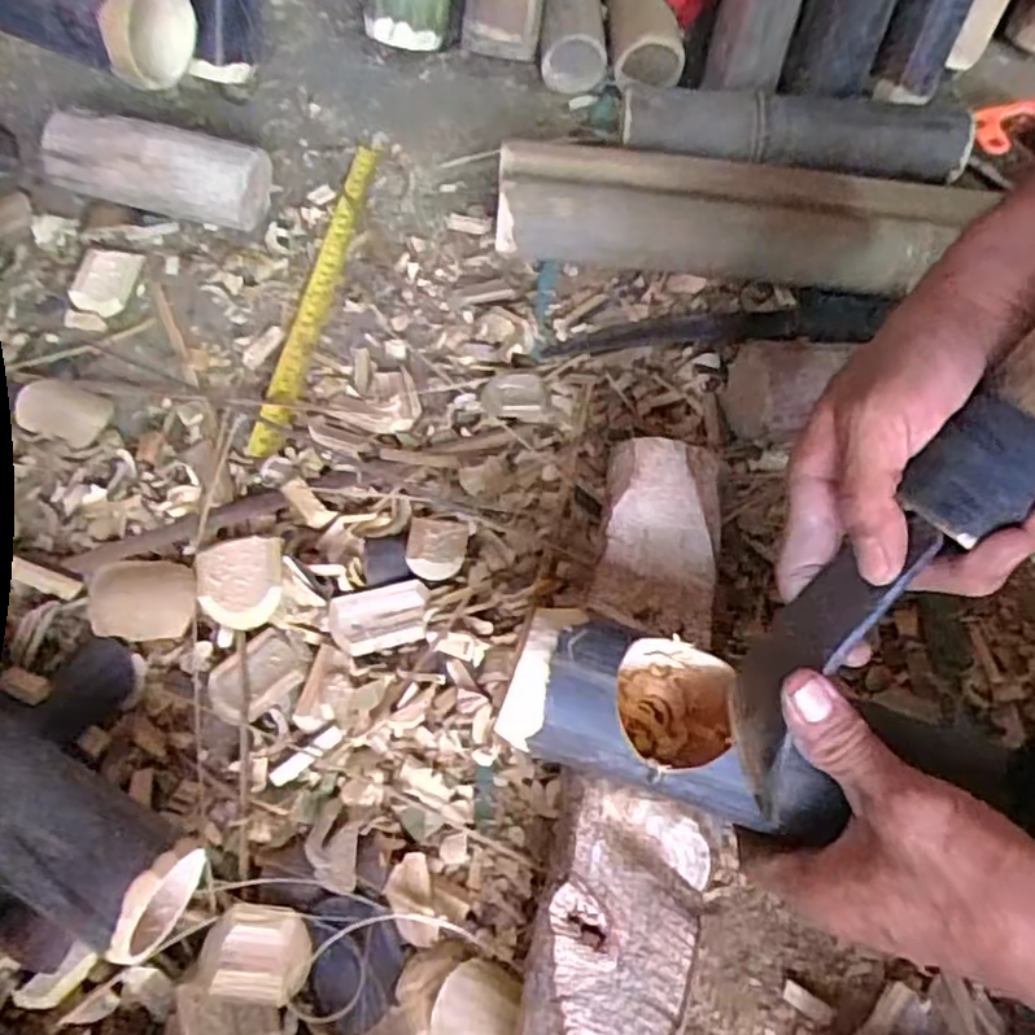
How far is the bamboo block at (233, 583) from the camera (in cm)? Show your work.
Opposite edges: (239, 538), (239, 631)
Actual span ~ 5.5 cm
Apparent span = 631 - 538 = 93 px
Focal length ~ 810 px
Depth = focal length * actual span / apparent span = 810 * 5.5 / 93 = 47.9 cm
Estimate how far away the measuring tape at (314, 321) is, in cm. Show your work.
Opposite edges: (371, 146), (259, 460)
Actual span ~ 24.4 cm
Apparent span = sqrt((371 - 259)**2 + (460 - 146)**2) = 333 px
Depth = focal length * actual span / apparent span = 810 * 24.4 / 333 = 59.4 cm
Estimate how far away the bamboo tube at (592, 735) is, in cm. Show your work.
Opposite edges: (506, 690), (849, 806)
Actual span ~ 16.7 cm
Apparent span = sqrt((849 - 506)**2 + (806 - 690)**2) = 362 px
Depth = focal length * actual span / apparent span = 810 * 16.7 / 362 = 37.4 cm
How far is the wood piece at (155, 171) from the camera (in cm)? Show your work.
Opposite edges: (40, 139), (270, 197)
Actual span ~ 17.4 cm
Apparent span = sqrt((270 - 40)**2 + (197 - 139)**2) = 237 px
Depth = focal length * actual span / apparent span = 810 * 17.4 / 237 = 59.5 cm
